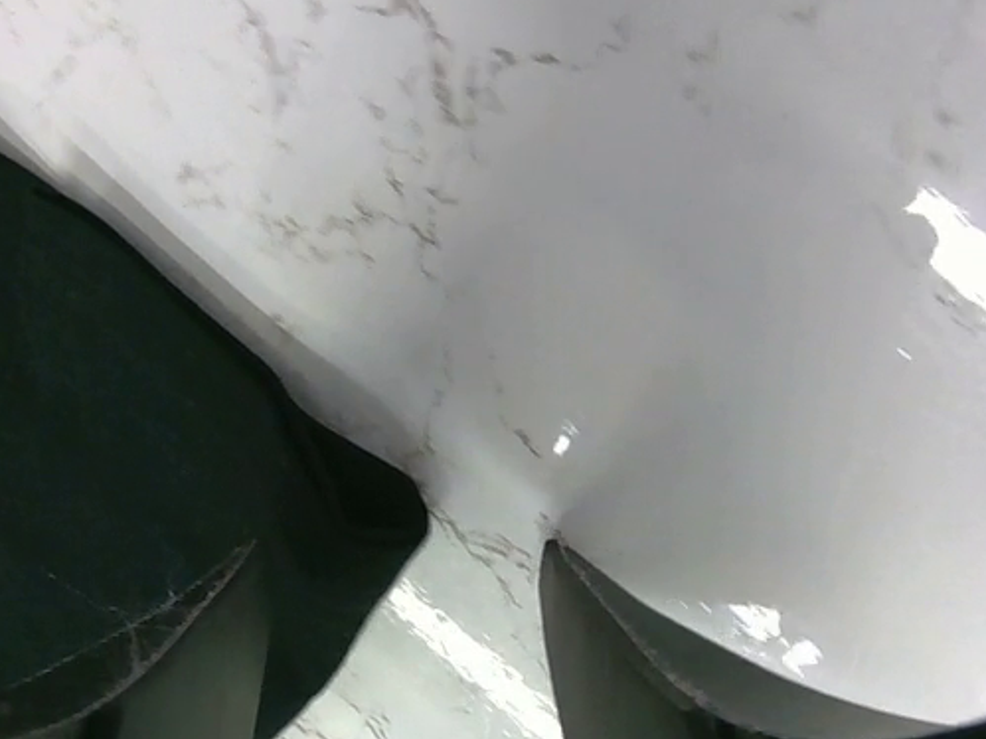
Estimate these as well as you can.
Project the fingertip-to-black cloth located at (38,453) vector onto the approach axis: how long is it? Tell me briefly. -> Looks like 1.9 inches.
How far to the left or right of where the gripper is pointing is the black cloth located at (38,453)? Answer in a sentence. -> It comes to 3.7 inches to the left.
